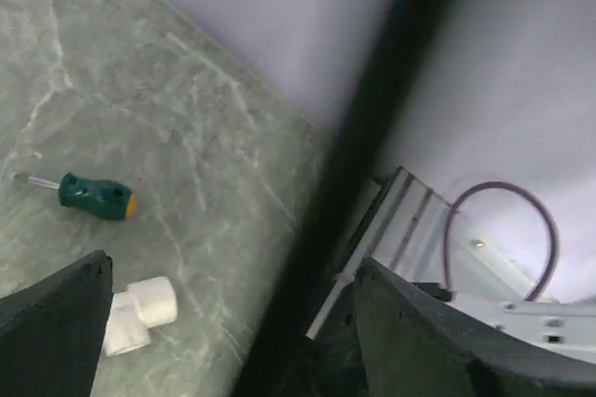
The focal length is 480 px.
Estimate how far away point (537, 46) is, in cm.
43.9
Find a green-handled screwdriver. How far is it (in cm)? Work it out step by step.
Position in the image: (85, 195)
Opposite edges: (14, 176), (133, 206)
Apparent size = √((133 − 14)² + (206 − 176)²) = 123 px
True size ≈ 10.5 cm
Distance = focal length × true size / apparent size = 480 × 10.5 / 123 = 41.0 cm
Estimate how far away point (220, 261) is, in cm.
44.7
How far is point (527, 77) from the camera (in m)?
0.462
